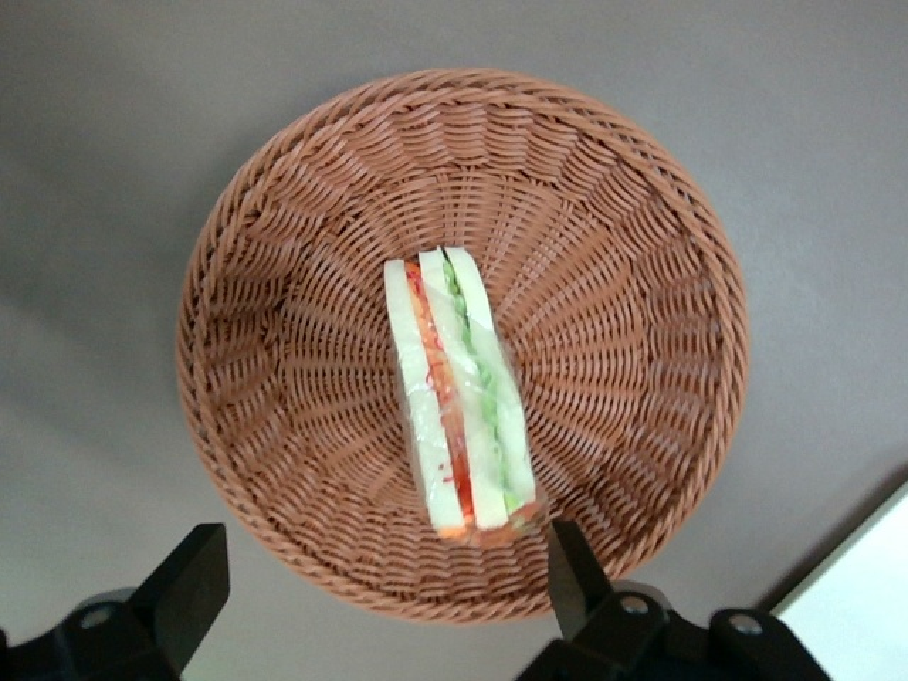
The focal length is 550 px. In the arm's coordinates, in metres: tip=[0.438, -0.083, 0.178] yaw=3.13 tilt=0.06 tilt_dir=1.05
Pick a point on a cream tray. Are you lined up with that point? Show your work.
Cream tray: pixel (866, 603)
Going straight down, the gripper lands at: (432, 438)
Gap right in the image ≈ 0.281 m
Gap up in the image ≈ -0.162 m
Image right, in the arm's axes = (cos(yaw), sin(yaw)) = (cos(3.13), sin(3.13)) = (-1.000, 0.012)
Image up, in the arm's axes = (-sin(yaw), cos(yaw)) = (-0.012, -1.000)
Move = gap right × image right + gap up × image up = 0.281 × (-1.000, 0.012) + (-0.162) × (-0.012, -1.000) = (-0.279, 0.165) m
New position = tip + move = (0.438, -0.083) + (-0.279, 0.165) = (0.159, 0.082) m
Length of the move = √((-0.279)² + 0.165²) = 0.324 m
Lined up (within 0.02 m)? 0.324 ≥ 0.02, so no
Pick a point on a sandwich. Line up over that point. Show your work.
Sandwich: pixel (457, 405)
Going straight down, the gripper lands at: (432, 438)
Gap right in the image ≈ 0.010 m
Gap up in the image ≈ 0.012 m
Image right, in the arm's axes = (cos(yaw), sin(yaw)) = (cos(3.13), sin(3.13)) = (-1.000, 0.012)
Image up, in the arm's axes = (-sin(yaw), cos(yaw)) = (-0.012, -1.000)
Move = gap right × image right + gap up × image up = 0.010 × (-1.000, 0.012) + 0.012 × (-0.012, -1.000) = (-0.010, -0.012) m
New position = tip + move = (0.438, -0.083) + (-0.010, -0.012) = (0.428, -0.095) m
Length of the move = √((-0.010)² + (-0.012)²) = 0.016 m
Already lined up (within 0.02 m)? 0.016 < 0.02, so yes
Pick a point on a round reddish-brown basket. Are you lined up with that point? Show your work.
Round reddish-brown basket: pixel (284, 355)
Going straight down, the gripper lands at: (432, 438)
Gap right in the image ≈ -0.094 m
Gap up in the image ≈ 0.013 m
Image right, in the arm's axes = (cos(yaw), sin(yaw)) = (cos(3.13), sin(3.13)) = (-1.000, 0.012)
Image up, in the arm's axes = (-sin(yaw), cos(yaw)) = (-0.012, -1.000)
Move = gap right × image right + gap up × image up = -0.094 × (-1.000, 0.012) + 0.013 × (-0.012, -1.000) = (0.094, -0.014) m
New position = tip + move = (0.438, -0.083) + (0.094, -0.014) = (0.532, -0.097) m
Length of the move = √(0.094² + (-0.014)²) = 0.095 m
Lined up (within 0.02 m)? 0.095 ≥ 0.02, so no
